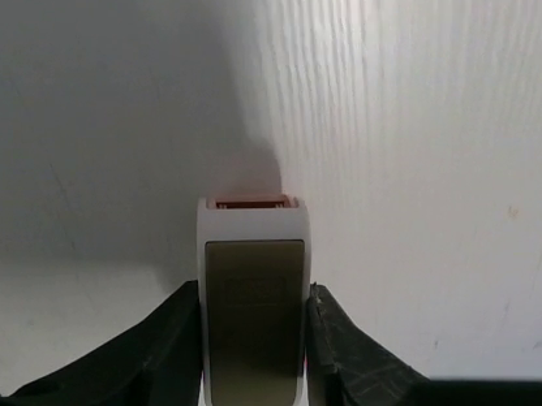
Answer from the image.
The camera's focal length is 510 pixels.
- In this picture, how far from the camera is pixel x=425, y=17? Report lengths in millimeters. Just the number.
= 129
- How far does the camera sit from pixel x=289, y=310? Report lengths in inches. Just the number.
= 5.1
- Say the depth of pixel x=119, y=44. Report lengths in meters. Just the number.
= 0.121
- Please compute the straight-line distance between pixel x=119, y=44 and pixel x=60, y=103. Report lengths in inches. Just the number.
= 0.8
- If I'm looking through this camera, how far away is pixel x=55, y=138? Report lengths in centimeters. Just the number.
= 13.1
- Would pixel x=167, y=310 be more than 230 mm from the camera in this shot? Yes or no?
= no
